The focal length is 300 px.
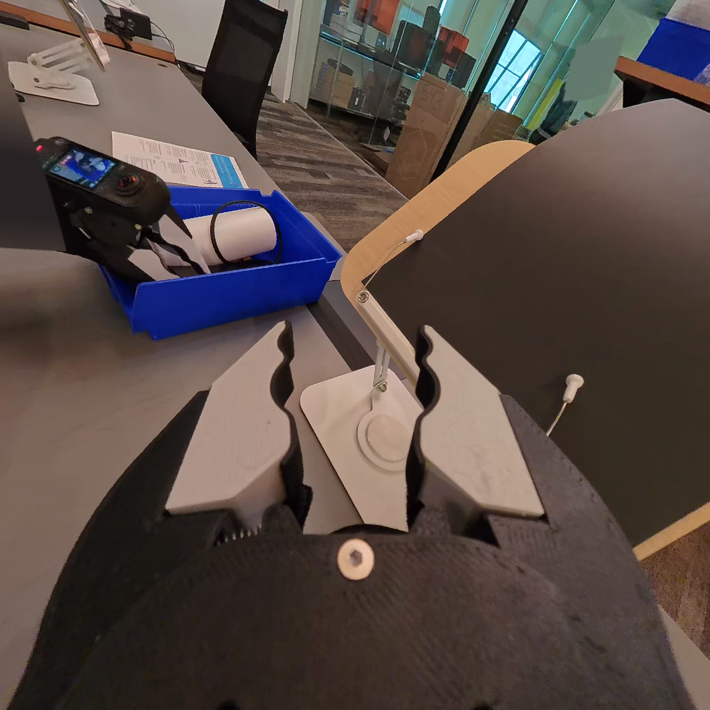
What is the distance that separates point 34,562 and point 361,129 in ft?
17.778

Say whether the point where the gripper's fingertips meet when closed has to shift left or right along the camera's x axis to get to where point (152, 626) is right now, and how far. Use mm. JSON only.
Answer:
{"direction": "left", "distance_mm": 29}

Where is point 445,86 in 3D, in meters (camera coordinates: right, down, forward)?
(0.792, -2.358, 2.619)

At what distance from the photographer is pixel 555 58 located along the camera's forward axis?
12.971 feet

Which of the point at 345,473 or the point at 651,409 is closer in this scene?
the point at 651,409

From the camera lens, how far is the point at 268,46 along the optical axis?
3.784 ft

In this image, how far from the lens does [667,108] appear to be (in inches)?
12.48

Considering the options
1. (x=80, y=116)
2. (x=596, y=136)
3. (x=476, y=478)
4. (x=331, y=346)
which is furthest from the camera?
(x=80, y=116)

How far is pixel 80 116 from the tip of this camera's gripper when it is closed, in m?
1.058

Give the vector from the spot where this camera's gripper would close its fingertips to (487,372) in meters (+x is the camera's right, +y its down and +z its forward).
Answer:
(0.108, 0.029, 0.091)

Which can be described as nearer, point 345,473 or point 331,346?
point 345,473

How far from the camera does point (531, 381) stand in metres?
0.231

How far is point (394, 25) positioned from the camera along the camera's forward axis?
3.965 m

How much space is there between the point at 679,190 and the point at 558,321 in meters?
0.161

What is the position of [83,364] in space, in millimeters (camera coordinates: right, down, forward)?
(-308, 10, 338)

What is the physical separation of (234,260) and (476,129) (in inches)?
134.56

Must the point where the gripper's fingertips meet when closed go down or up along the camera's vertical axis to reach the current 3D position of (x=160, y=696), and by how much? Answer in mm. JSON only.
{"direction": "down", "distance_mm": 57}

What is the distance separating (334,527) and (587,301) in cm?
31.3

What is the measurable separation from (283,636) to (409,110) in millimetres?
3829

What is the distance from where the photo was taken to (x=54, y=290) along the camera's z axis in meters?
0.386

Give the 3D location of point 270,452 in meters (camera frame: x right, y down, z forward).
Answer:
(-0.021, 0.024, 0.072)

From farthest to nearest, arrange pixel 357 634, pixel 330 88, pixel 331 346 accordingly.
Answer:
1. pixel 330 88
2. pixel 331 346
3. pixel 357 634

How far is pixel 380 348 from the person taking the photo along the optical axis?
338mm

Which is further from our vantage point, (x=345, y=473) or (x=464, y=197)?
(x=345, y=473)

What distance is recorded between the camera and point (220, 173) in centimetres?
77.8

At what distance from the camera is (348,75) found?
4.100m

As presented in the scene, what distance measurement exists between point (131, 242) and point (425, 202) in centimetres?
31.6
